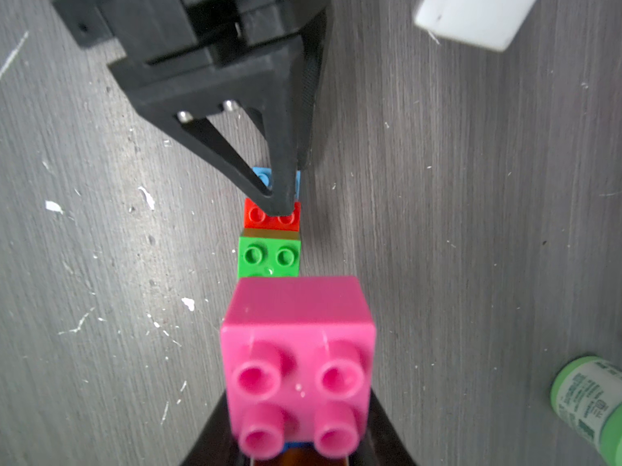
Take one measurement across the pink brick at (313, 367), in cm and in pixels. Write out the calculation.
Real span ~ 3.1 cm
Endpoints: (224, 369), (371, 367)
Span in the image = sqrt((371 - 224)**2 + (369 - 367)**2) = 147 px
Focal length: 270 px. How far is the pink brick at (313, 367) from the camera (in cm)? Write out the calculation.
Depth = focal length * real span / span in the image = 270 * 3.1 / 147 = 5.7 cm
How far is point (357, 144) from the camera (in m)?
0.189
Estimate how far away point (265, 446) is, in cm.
6.0
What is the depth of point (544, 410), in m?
0.243
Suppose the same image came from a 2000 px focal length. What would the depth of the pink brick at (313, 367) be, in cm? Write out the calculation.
Depth = focal length * real span / span in the image = 2000 * 3.1 / 147 = 42.2 cm
